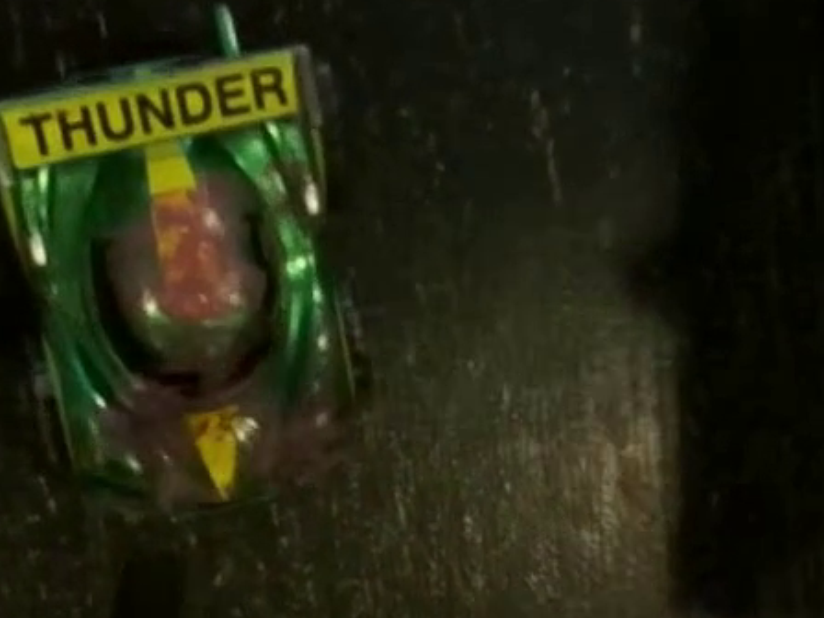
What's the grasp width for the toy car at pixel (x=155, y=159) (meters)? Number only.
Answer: 0.047
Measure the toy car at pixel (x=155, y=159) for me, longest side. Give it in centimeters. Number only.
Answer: 7.5
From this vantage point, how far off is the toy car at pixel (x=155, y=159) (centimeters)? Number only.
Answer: 21.1
